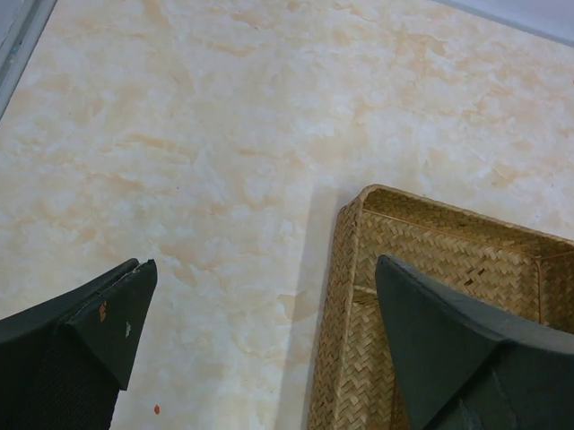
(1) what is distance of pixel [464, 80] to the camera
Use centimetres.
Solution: It's about 53.1 cm away.
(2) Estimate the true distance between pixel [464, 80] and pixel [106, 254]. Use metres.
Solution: approx 0.493 m
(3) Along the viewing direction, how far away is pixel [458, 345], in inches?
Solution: Approximately 3.5 in.
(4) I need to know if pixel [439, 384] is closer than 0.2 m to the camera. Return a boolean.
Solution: True
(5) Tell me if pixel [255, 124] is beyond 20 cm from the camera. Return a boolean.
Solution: True
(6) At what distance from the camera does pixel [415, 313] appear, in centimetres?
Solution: It's roughly 11.2 cm from the lens.
